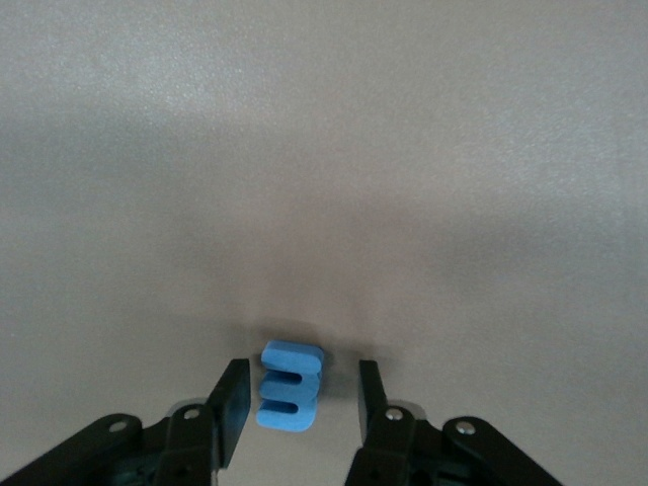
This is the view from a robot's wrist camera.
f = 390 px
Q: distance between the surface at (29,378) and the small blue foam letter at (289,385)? 11.8 cm
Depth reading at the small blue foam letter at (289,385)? Approximately 15.4 cm.
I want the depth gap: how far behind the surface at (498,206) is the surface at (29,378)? Roughly 3.1 cm.
